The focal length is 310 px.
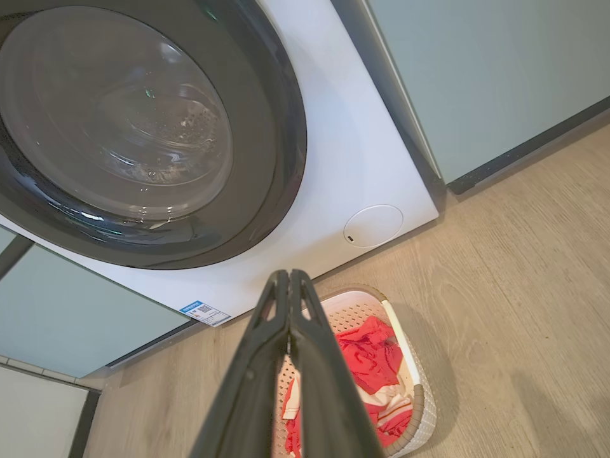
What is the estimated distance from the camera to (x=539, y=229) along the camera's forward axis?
517mm

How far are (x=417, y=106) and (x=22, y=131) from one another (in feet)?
1.824

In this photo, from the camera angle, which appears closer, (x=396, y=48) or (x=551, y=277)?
(x=396, y=48)

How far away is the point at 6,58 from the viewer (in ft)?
1.110

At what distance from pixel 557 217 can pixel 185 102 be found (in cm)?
59.3

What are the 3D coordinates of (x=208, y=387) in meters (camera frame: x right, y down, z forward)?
(-0.230, 0.378, 0.732)

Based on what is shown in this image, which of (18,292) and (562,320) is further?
(18,292)

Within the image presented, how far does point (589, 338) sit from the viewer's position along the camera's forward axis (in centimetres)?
40.8

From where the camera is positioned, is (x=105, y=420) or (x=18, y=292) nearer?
(x=18, y=292)

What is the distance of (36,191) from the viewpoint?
0.439m

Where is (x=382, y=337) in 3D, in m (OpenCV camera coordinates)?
(0.121, 0.172, 0.505)

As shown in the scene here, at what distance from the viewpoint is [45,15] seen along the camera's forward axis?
310 millimetres

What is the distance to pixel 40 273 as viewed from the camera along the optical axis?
1.907 feet

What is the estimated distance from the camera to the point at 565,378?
0.399 meters

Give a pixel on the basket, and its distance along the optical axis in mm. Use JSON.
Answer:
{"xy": [421, 395], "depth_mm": 351}

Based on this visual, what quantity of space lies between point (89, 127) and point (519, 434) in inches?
27.60

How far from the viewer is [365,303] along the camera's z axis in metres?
0.496

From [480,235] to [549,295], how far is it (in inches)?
5.66
